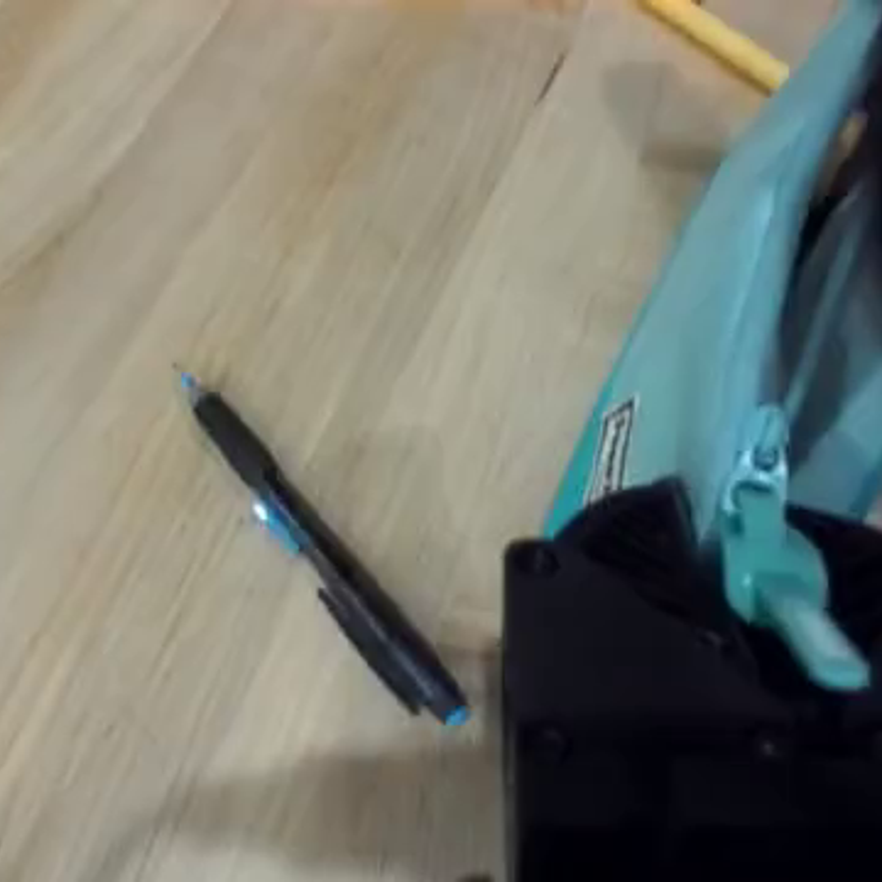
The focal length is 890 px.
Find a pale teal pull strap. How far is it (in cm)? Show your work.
Pixel: (782, 559)
Opposite edges: (723, 577), (813, 546)
Size in the image = √((813 − 723)² + (577 − 546)²) = 95 px
True size ≈ 1.8 cm
Depth = focal length × true size ÷ size in the image = 890 × 1.8 ÷ 95 = 16.9 cm
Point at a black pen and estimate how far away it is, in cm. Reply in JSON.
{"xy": [324, 559], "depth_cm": 26.6}
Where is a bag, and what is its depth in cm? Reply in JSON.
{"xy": [692, 368], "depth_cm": 19.6}
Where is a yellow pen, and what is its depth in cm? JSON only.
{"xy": [716, 37], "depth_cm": 34.6}
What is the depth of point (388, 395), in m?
0.296
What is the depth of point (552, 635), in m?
0.144
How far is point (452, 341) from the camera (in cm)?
30.3
